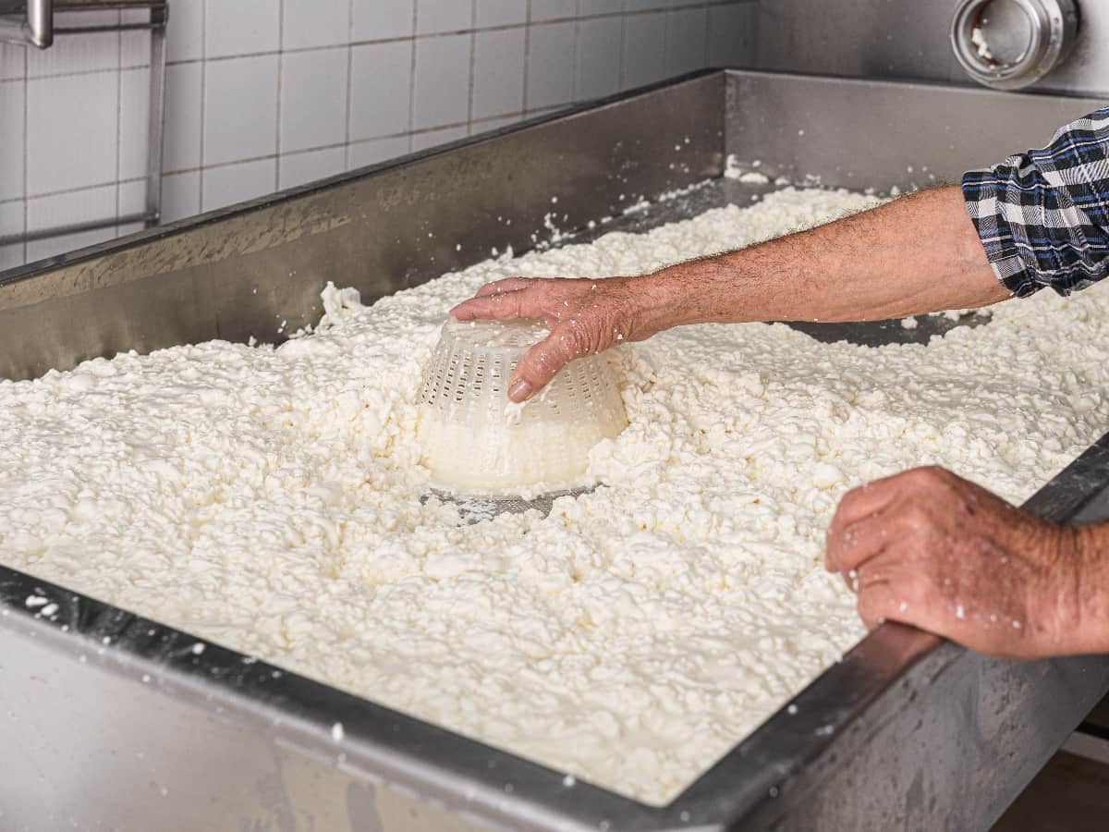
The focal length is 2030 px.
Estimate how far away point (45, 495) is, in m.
1.637
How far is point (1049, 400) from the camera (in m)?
1.893
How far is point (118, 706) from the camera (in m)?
1.351
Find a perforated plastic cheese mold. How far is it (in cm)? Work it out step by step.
Pixel: (506, 428)
Edges: (420, 399), (620, 431)
Apparent size = √((620 − 420)² + (431 − 399)²) = 203 px
Actual size ≈ 18.0 cm
Distance = focal length × actual size / apparent size = 2030 × 18.0 / 203 = 180.0 cm
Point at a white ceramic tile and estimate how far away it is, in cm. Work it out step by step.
Pixel: (71, 132)
Edges: (56, 189), (84, 76)
Apparent size = √((84 − 56)² + (189 − 76)²) = 116 px
Actual size ≈ 12.9 cm
Distance = focal length × actual size / apparent size = 2030 × 12.9 / 116 = 225.8 cm
